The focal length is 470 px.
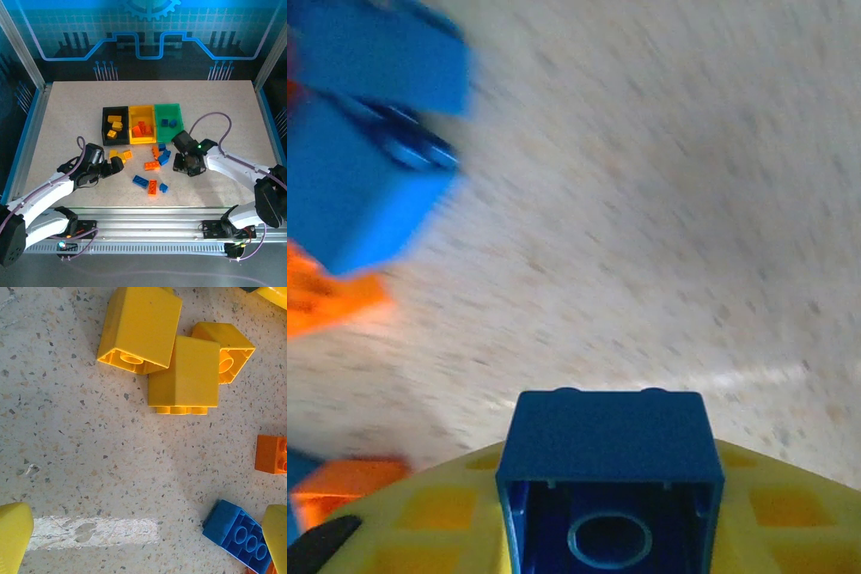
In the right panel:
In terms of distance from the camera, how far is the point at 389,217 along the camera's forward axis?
128 millimetres

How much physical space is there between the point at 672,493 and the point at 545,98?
0.109 meters

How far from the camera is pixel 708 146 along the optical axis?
0.418ft

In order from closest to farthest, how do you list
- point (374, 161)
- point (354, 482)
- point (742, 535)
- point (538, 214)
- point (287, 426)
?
1. point (742, 535)
2. point (374, 161)
3. point (538, 214)
4. point (354, 482)
5. point (287, 426)

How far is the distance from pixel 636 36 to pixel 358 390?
155 mm

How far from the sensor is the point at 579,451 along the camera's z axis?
69mm

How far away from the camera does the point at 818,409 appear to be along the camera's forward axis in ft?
0.453

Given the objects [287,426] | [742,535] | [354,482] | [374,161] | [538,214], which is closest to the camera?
[742,535]

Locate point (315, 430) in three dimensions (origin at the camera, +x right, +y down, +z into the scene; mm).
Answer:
(-102, 58, 192)

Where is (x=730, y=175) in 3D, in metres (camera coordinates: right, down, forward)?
(0.044, -0.031, 0.128)

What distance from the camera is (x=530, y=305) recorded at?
15.4 cm

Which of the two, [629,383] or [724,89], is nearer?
[724,89]

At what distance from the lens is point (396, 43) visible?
4.33 inches

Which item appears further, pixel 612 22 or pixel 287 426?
pixel 287 426

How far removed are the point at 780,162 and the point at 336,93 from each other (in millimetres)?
115

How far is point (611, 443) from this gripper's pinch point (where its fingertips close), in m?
0.025

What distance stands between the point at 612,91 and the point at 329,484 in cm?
16.6

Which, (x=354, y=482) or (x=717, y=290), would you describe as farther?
(x=354, y=482)

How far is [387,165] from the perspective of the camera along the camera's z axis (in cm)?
11.9

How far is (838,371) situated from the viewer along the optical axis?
13.4cm

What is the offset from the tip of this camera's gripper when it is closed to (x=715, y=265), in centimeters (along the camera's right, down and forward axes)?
(3.4, -4.2, 4.3)

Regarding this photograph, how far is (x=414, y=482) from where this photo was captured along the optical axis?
0.073 m

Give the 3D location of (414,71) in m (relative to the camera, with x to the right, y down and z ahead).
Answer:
(-0.038, -0.051, 0.114)

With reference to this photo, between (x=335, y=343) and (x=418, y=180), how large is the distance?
0.086 meters

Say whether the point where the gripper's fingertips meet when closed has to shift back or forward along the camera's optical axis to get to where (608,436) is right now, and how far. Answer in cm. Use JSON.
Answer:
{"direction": "back", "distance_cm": 2.0}

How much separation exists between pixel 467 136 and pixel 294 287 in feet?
0.233

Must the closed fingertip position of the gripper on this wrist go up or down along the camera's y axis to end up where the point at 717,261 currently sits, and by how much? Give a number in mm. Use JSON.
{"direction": "up", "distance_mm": 43}
